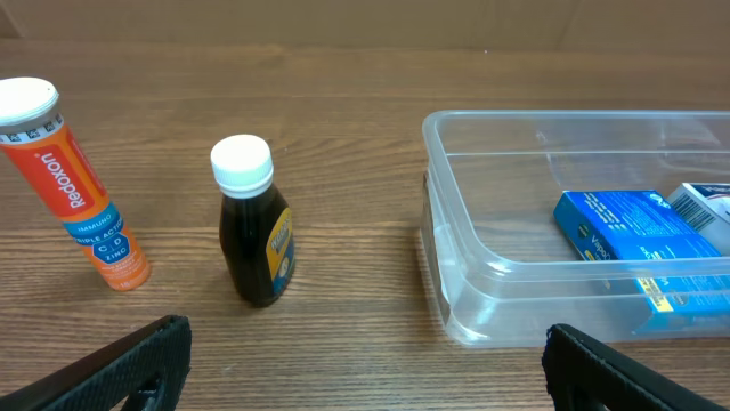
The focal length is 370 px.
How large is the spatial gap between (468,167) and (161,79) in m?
0.409

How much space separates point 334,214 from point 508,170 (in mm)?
142

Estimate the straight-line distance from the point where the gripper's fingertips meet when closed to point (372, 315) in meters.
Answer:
0.158

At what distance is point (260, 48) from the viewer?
21.58 inches

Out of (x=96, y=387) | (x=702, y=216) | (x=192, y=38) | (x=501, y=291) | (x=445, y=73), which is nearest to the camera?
(x=96, y=387)

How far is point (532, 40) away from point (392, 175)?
1.329 feet

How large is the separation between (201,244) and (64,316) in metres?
0.092

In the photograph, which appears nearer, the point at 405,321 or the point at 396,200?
the point at 405,321

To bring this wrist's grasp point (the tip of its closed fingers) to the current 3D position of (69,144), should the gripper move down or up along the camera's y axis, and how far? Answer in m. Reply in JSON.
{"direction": "up", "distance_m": 0.064}

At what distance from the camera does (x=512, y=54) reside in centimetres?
57.7

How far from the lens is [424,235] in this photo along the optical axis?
29.3 cm

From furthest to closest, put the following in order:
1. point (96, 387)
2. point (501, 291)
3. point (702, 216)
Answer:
point (702, 216), point (501, 291), point (96, 387)

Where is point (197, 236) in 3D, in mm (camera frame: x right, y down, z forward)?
(-131, 24, 288)

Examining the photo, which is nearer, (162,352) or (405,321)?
(162,352)

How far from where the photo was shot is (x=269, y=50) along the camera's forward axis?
54.6 cm

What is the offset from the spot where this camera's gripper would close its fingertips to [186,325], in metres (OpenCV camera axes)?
(-0.046, -0.003, 0.001)

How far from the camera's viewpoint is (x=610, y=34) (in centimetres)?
58.2

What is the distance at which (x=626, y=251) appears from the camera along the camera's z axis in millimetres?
250

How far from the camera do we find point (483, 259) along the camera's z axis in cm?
16.7

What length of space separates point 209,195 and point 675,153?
0.377 m

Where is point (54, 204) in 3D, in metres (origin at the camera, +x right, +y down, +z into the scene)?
(-0.164, -0.001, 0.192)

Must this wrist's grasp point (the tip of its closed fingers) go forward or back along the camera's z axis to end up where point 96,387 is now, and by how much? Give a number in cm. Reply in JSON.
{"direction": "back", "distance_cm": 3.2}

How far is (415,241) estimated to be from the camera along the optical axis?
0.296 meters

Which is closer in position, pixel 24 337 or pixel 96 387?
pixel 96 387

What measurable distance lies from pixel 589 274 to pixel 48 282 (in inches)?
13.11

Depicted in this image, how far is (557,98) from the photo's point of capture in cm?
48.2

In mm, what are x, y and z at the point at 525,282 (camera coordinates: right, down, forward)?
(74, 35, 171)
